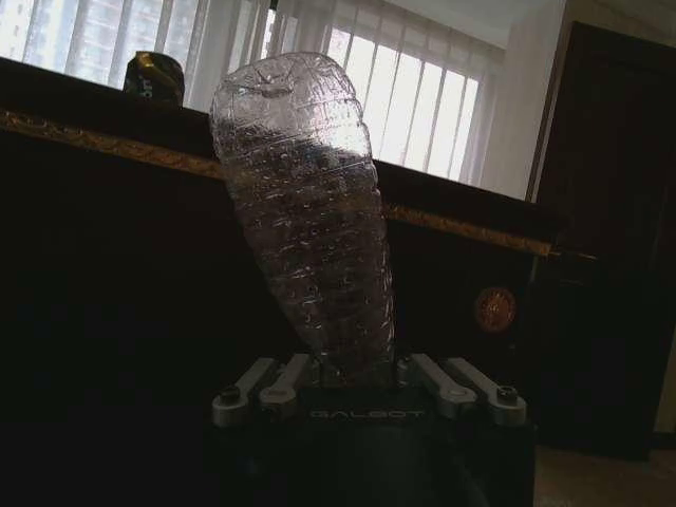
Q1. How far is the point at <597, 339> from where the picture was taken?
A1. 1699 millimeters.

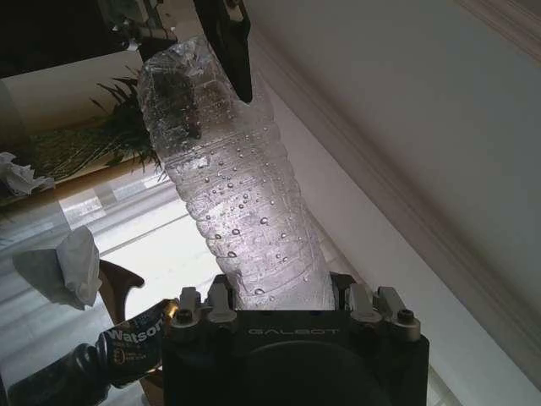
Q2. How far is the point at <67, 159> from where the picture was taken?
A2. 1935 millimeters.

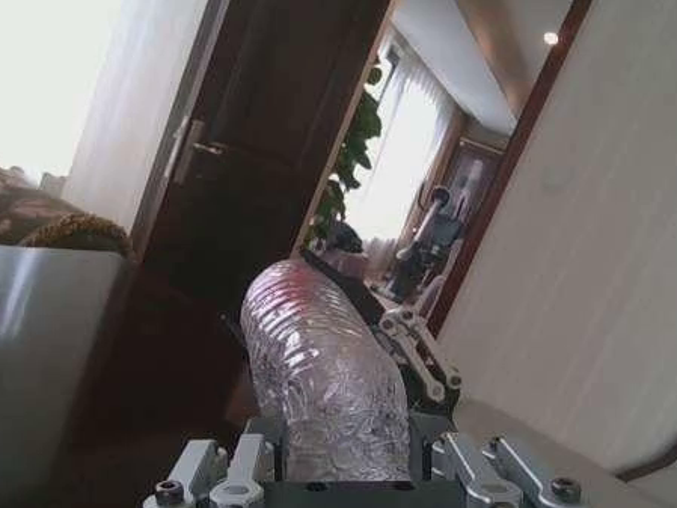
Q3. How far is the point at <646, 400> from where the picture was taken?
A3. 2057 millimeters.

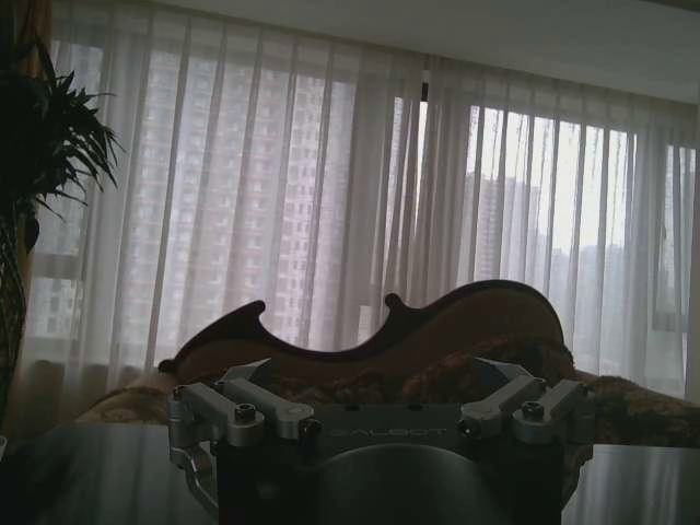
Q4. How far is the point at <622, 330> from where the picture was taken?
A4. 2581 millimeters.

